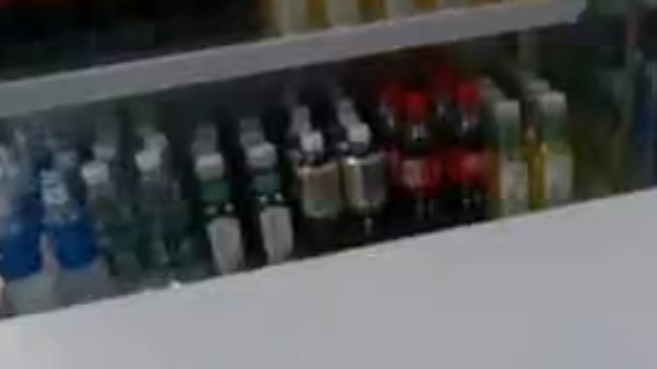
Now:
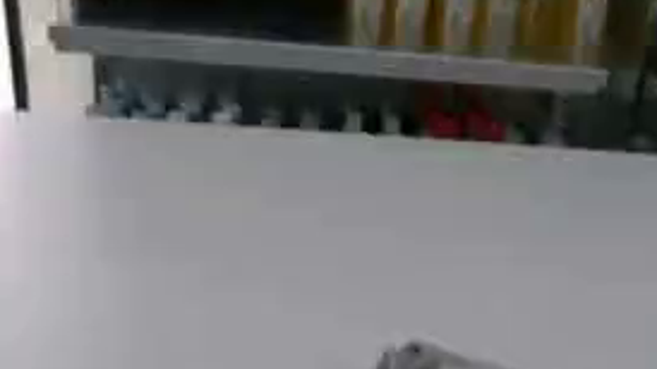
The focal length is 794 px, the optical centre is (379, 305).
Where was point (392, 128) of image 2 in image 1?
[346, 114]
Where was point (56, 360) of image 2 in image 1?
out of view
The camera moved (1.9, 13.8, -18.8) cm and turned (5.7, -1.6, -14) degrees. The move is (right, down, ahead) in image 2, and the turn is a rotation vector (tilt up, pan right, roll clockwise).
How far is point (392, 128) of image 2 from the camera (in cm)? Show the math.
In image 1: (346, 114)
Lens distortion: small
Without the rotation = (346, 114) rotated by (-5.7, 1.6, 14) degrees = (405, 196)
Parallax in y = 196 - 128 = 68 px
Pixels from centre = 196 - 305 = -109 px
Depth = (focal length × move down - pixels from centre × move ahead) / parallax = (794 × 13.8 - (-109) × (-18.8)) / 68 = (10957.2 - 2049.2) / 68 = 8908 / 68 = 131.0 cm
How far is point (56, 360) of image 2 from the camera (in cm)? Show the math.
In image 1: out of view, so can't triangulate
Depth by eye ≈ 27.1 cm
